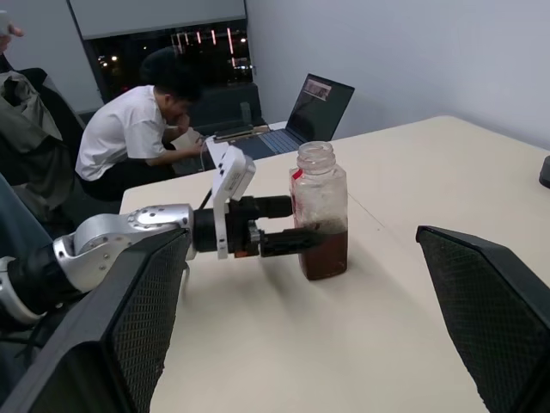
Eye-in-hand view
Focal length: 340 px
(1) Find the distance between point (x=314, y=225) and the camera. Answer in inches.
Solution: 13.6 inches
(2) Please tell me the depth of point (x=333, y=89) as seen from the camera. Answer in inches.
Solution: 40.4 inches
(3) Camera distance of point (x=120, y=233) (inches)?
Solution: 11.5 inches
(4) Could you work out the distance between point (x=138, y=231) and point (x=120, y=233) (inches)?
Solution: 0.6 inches
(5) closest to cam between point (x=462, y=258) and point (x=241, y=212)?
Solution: point (x=462, y=258)
